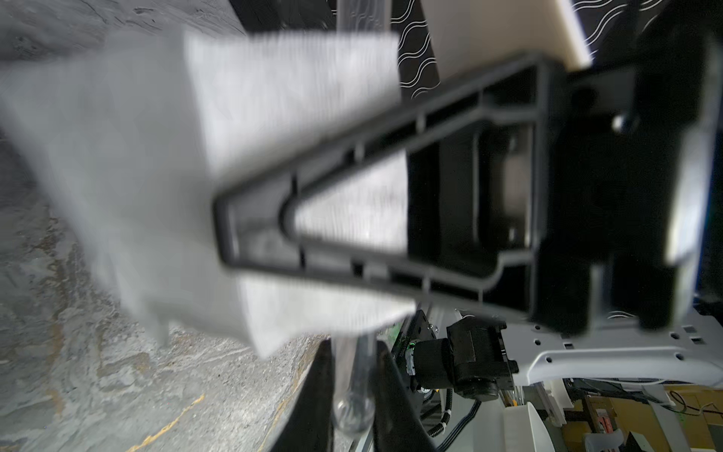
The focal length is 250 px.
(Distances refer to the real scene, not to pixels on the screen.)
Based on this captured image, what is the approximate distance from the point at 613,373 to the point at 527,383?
8.8 cm

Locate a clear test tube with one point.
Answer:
[354, 411]

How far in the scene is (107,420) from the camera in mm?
152

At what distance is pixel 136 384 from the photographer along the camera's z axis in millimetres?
166

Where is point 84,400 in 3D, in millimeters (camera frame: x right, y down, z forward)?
(-158, 102, 147)

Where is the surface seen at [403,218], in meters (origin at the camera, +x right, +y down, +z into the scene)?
(0.013, 0.001, 0.069)

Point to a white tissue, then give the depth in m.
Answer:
[157,176], 0.058 m

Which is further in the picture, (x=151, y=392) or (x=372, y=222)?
(x=151, y=392)

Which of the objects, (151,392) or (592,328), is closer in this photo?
(592,328)

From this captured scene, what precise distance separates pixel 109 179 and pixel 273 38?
0.164ft

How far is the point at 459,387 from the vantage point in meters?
0.340

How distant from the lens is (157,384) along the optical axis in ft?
0.571

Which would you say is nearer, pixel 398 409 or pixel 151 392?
pixel 398 409

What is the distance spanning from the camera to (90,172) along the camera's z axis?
0.195 ft

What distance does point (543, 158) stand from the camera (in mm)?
65

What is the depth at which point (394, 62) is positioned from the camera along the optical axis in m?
0.062

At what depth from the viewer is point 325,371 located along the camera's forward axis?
0.077 metres

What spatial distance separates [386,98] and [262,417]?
0.263m

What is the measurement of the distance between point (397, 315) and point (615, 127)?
71 millimetres
